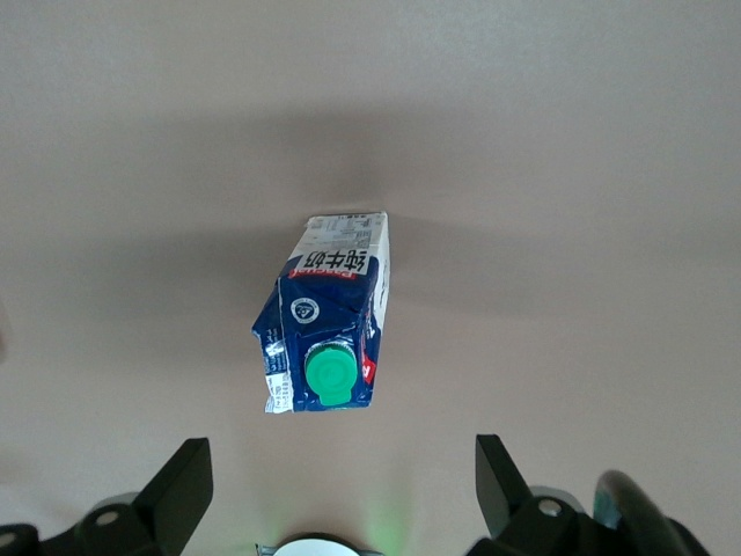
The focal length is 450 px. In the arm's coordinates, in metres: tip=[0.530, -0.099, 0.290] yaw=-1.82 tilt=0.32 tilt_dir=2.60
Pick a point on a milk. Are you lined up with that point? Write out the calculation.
Milk: pixel (329, 329)
Spot straight below the gripper: (378, 264)
Offset right in the image ~ -0.023 m
Offset up in the image ~ -0.013 m
Image right, in the arm's axes = (cos(yaw), sin(yaw)) = (cos(-1.82), sin(-1.82)) = (-0.247, -0.969)
Image up, in the arm's axes = (-sin(yaw), cos(yaw)) = (0.969, -0.247)
Move = offset right * image right + offset up * image up = -0.023 * (-0.247, -0.969) + (-0.013) * (0.969, -0.247) = (-0.007, 0.025) m
Goal = tip + move = (0.530, -0.099) + (-0.007, 0.025) = (0.523, -0.074) m
Distance to move = sqrt((-0.007)**2 + 0.025**2) = 0.026 m
Lined up (within 0.02 m)? 0.026 >= 0.02, so no
